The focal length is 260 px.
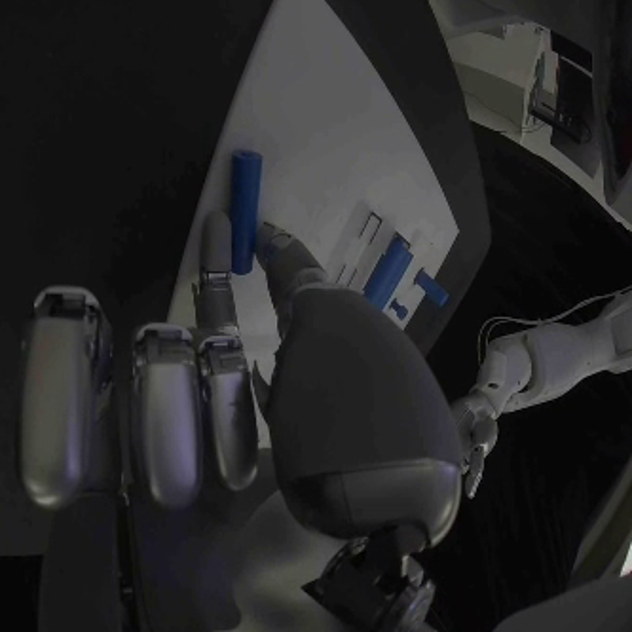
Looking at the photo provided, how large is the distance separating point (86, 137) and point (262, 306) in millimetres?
136

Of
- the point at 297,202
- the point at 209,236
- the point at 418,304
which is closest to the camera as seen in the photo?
the point at 209,236

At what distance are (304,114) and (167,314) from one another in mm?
121

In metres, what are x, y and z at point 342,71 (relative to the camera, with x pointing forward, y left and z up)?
(0.127, -0.022, 0.115)

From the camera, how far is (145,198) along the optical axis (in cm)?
9.4

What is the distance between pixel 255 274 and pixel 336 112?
96mm

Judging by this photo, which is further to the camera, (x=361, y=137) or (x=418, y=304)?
(x=418, y=304)

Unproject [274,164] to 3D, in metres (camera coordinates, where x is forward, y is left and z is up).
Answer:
(0.128, 0.021, 0.066)

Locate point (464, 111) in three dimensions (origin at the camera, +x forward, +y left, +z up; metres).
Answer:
(0.242, -0.183, 0.183)

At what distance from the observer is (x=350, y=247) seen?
0.655ft

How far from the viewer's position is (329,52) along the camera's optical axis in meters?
0.115

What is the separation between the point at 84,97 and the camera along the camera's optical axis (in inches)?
2.24

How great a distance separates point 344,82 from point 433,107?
126mm

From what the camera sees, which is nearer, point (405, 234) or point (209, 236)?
point (209, 236)

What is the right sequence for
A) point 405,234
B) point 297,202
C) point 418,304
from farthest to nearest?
1. point 418,304
2. point 405,234
3. point 297,202

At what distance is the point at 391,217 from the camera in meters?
0.231

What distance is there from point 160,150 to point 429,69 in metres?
0.224

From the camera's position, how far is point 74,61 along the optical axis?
0.047 metres

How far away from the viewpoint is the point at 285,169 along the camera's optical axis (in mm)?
135

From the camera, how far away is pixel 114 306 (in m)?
0.107

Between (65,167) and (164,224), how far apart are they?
53 millimetres

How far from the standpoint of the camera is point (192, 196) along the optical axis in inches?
4.29

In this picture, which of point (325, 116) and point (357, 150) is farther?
point (357, 150)
